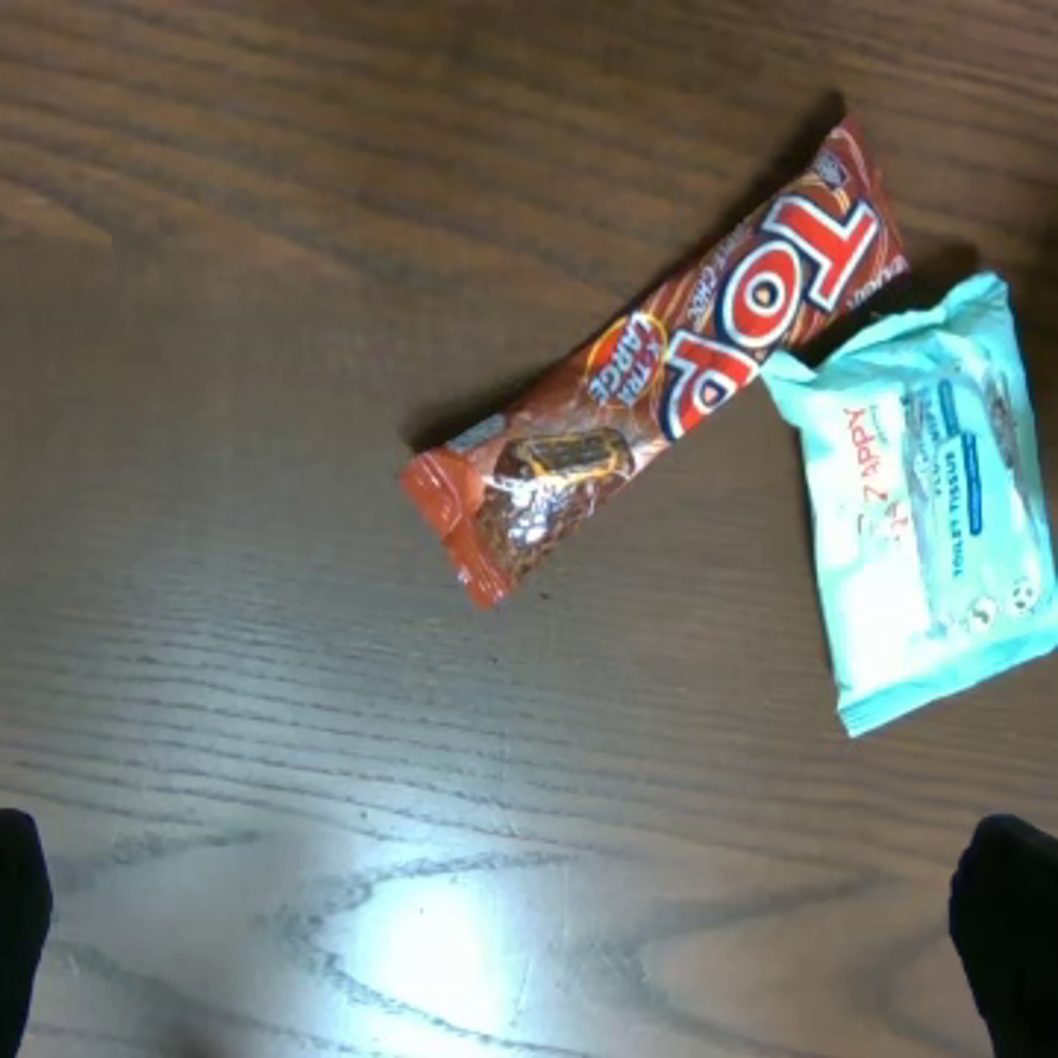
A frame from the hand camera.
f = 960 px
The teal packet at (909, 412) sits 28 centimeters from the camera.
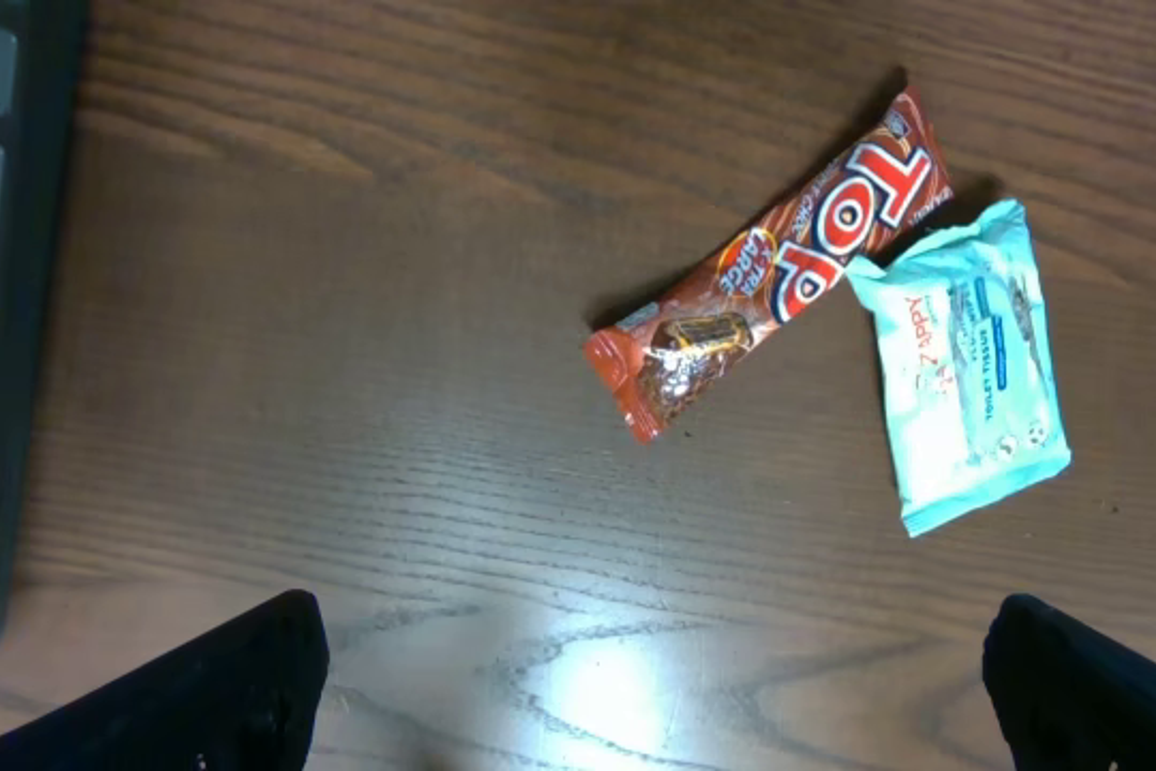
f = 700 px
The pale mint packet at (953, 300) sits 28 centimeters from the camera.
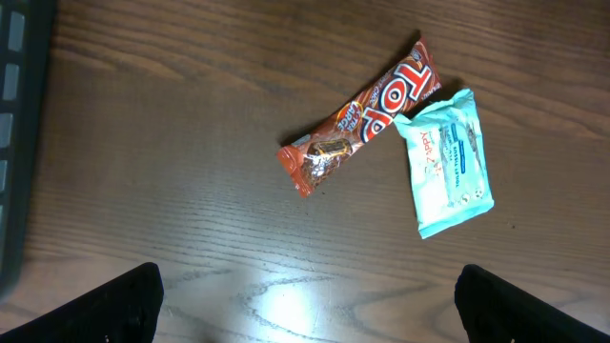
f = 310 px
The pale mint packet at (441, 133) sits 28 centimeters from the camera.
